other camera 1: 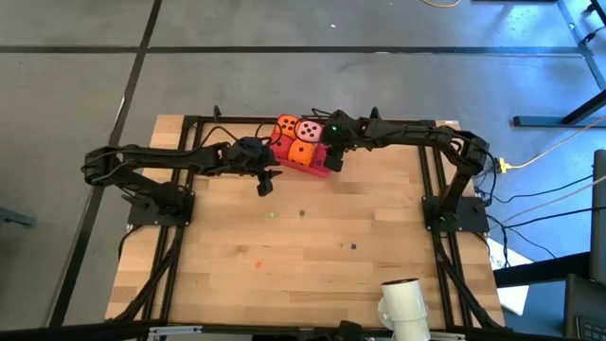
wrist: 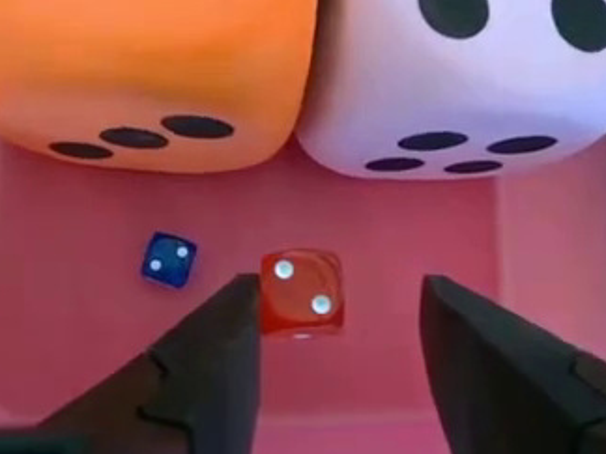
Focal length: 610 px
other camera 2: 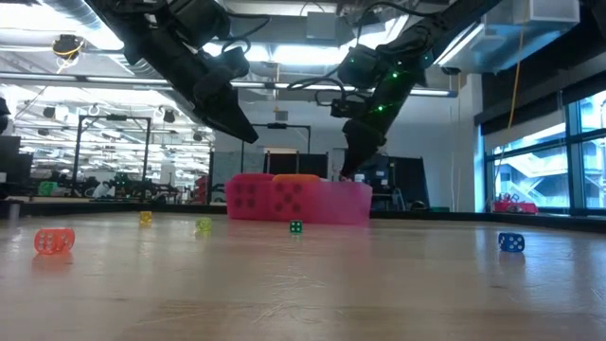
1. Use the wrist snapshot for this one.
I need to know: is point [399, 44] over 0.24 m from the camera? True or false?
False.
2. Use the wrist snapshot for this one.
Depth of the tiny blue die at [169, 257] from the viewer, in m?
0.18 m.
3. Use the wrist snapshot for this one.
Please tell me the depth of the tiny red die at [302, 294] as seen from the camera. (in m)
0.10 m.
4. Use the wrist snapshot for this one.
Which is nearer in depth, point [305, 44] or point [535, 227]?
Point [305, 44].
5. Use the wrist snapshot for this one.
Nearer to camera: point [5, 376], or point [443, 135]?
Point [443, 135].
